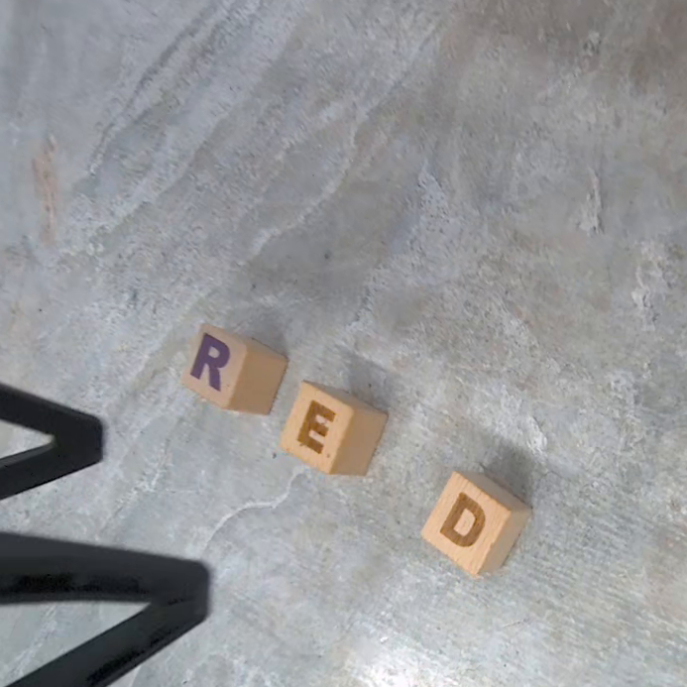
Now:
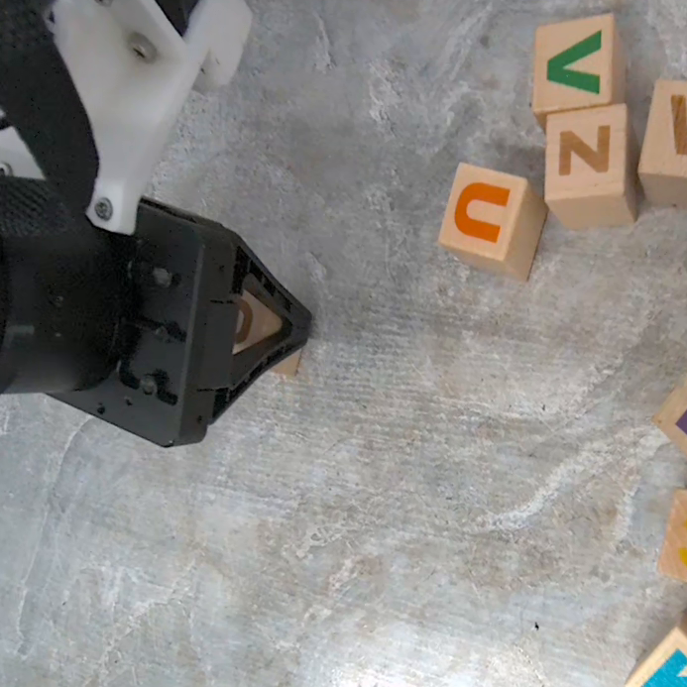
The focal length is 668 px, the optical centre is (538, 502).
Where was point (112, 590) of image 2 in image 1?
[241, 686]
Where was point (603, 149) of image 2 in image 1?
out of view
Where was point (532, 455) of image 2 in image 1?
out of view
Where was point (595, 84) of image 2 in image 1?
out of view
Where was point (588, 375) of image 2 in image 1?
out of view
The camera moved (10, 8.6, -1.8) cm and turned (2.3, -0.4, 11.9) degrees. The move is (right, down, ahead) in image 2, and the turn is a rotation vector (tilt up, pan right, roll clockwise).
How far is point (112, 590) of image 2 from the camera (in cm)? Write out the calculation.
In image 1: (241, 686)
Lens distortion: small, but non-square pixels can throw off triangulation
Estimated depth ≈ 35.4 cm
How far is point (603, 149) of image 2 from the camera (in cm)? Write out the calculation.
In image 1: out of view, so can't triangulate
Estimated depth ≈ 23.8 cm
